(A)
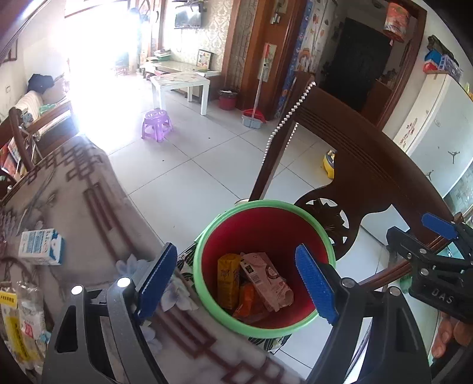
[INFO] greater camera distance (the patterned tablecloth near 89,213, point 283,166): point 283,166
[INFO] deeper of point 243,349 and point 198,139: point 198,139
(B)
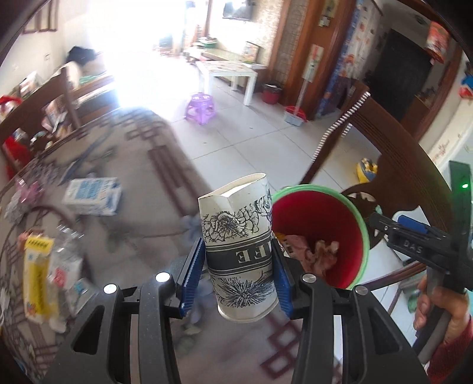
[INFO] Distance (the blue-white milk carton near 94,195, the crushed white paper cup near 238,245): 267 mm
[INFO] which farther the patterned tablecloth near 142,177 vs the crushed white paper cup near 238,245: the patterned tablecloth
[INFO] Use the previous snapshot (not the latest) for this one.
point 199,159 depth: 1457 mm
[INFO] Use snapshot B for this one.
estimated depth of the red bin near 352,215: 339 mm
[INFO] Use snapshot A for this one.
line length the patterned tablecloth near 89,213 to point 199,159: 1259 mm
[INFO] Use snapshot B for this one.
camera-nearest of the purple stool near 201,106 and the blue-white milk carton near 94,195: the blue-white milk carton
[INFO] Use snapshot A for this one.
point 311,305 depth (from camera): 254 mm
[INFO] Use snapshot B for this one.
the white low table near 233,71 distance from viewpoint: 1531 mm
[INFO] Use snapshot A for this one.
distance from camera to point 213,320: 199 mm
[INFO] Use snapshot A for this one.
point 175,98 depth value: 2173 mm
